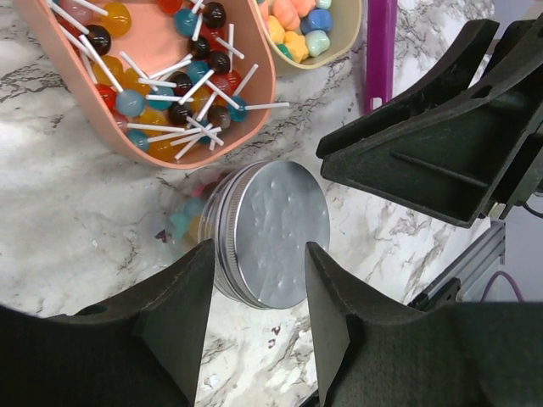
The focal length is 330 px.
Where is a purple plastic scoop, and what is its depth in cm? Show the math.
Pixel: (382, 40)
Endpoints: (367, 56), (394, 57)
Size in pixels = sqrt((394 - 367)**2 + (57 - 56)**2) = 27 px
Physical size ~ 2.4 cm
Distance from the camera = focal length * physical size / size in pixels = 330 * 2.4 / 27 = 29.3 cm
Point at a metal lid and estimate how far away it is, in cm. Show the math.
Pixel: (276, 209)
Endpoints: (274, 161), (274, 308)
Size in pixels = 308 - 161 = 147 px
Physical size ~ 8.2 cm
Distance from the camera = focal length * physical size / size in pixels = 330 * 8.2 / 147 = 18.4 cm
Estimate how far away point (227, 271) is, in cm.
17.6
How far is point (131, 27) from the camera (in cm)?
18.0
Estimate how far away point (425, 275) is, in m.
0.465
